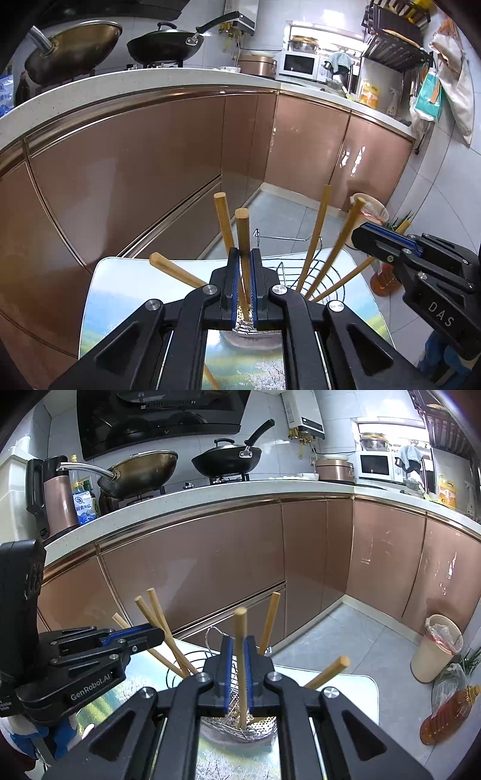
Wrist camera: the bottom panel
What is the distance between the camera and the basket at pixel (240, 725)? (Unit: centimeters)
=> It's roughly 19 cm from the lens.
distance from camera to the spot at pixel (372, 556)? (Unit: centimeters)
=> Depth: 83 cm.
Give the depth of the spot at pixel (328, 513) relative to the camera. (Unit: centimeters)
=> 70 cm or so.
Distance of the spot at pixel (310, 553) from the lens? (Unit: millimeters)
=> About 727 mm.
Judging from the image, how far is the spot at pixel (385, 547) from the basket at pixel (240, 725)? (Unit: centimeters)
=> Best guess: 104 cm.
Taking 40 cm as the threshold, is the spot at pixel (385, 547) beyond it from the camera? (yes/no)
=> Yes.
